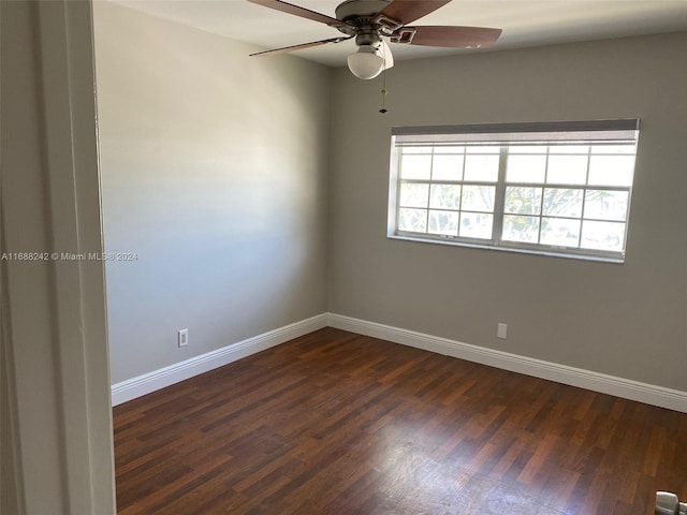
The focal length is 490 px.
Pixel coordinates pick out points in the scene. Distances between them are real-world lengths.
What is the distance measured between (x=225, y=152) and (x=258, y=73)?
718 mm

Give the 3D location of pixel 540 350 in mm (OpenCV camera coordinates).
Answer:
(1545, 728, 3877)

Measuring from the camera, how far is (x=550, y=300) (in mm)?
3783

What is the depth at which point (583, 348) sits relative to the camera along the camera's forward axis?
370cm

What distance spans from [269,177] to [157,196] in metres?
1.10

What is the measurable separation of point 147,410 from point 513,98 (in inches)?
135

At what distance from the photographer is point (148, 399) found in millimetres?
3326

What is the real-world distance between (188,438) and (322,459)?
81 centimetres

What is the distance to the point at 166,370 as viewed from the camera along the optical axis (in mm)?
3531

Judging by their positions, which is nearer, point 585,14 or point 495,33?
point 495,33

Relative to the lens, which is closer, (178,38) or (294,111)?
(178,38)

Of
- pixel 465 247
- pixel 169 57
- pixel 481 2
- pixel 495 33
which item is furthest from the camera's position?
pixel 465 247

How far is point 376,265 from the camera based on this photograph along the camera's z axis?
4668 millimetres

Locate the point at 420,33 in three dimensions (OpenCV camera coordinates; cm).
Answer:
(34, -100, 221)

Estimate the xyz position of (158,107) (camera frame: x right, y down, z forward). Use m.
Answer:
(-1.21, -0.97, 3.22)

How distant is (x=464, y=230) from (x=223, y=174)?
2050mm

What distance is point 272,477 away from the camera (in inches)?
99.2

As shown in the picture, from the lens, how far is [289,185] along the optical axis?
4.36 m

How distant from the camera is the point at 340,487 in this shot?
8.05ft

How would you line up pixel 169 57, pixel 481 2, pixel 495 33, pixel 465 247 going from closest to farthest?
1. pixel 495 33
2. pixel 481 2
3. pixel 169 57
4. pixel 465 247

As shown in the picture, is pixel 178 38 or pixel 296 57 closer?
pixel 178 38

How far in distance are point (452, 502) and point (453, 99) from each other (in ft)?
9.81

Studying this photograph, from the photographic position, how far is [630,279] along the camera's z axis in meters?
3.46
